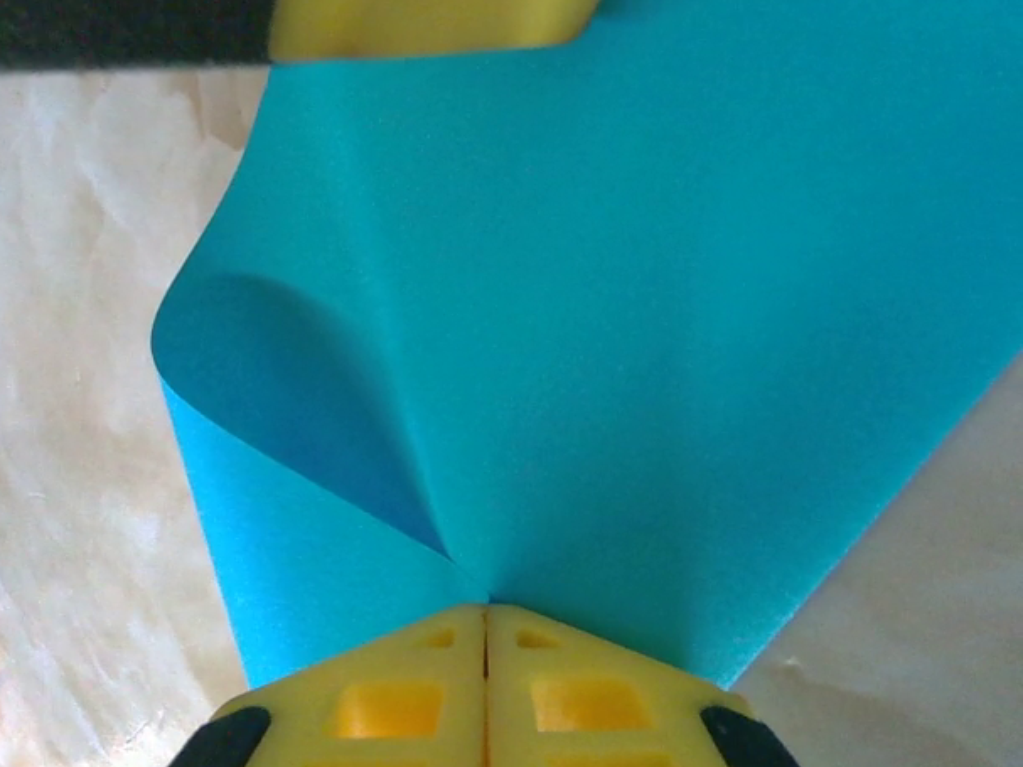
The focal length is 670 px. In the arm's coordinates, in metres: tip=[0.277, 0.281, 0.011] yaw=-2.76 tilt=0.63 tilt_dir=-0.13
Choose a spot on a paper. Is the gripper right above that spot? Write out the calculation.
Paper: pixel (669, 314)
Going straight down, the gripper lands at: (492, 635)
Offset right in the picture ≈ 0.024 m
Offset up in the picture ≈ 0.045 m
Picture right, in the arm's axes = (cos(yaw), sin(yaw)) = (cos(-2.76), sin(-2.76)) = (-0.928, -0.372)
Picture up, in the arm's axes = (-sin(yaw), cos(yaw)) = (0.372, -0.928)
Move = offset right × picture right + offset up × picture up = 0.024 × (-0.928, -0.372) + 0.045 × (0.372, -0.928) = (-0.006, -0.051) m
Target = tip + move = (0.277, 0.281) + (-0.006, -0.051) = (0.271, 0.230) m
Length of the move = √((-0.006)² + (-0.051)²) = 0.051 m
Lined up (within 0.02 m)? 0.051 ≥ 0.02, so no
